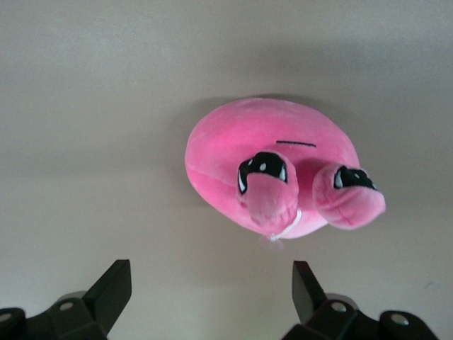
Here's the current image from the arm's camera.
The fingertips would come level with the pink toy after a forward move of 4 cm.
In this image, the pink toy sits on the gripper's right.
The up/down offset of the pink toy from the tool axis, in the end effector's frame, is 7 cm up.
